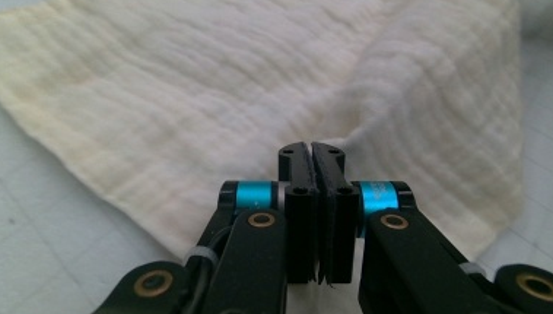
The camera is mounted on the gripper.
- the surface at (63, 12) camera distance: 17 cm
- the surface at (547, 102) / the cloth near (187, 75) distance: 18 cm
- d(the surface at (113, 48), the surface at (295, 34)): 10 cm
- greater camera distance (the surface at (547, 102), the surface at (378, 246)): The surface at (547, 102)
- the surface at (273, 72) depth value: 16 cm
- the cloth near (187, 75) observed depth: 15 cm
